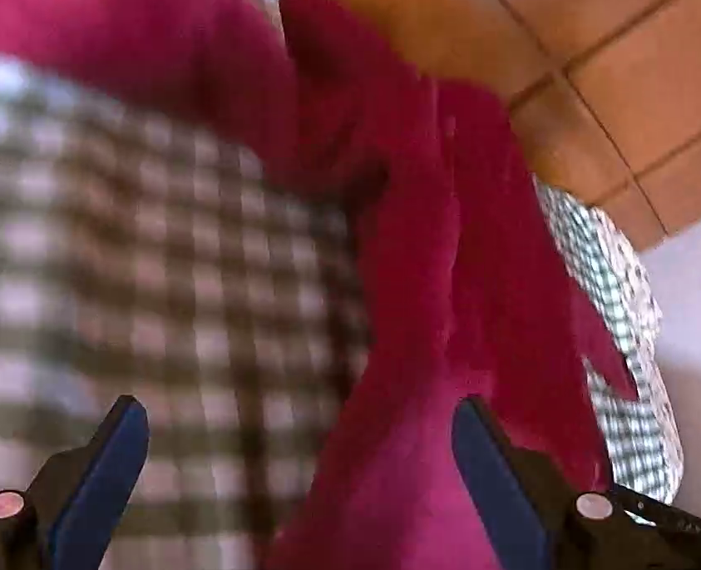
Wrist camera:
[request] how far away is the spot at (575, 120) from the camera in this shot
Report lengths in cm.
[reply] Approximately 68.0 cm.
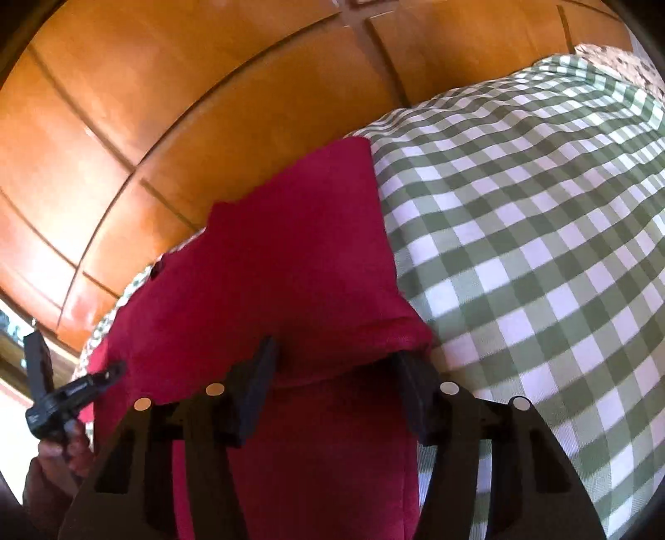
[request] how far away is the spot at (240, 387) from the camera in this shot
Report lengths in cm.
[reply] Approximately 8.0 cm.
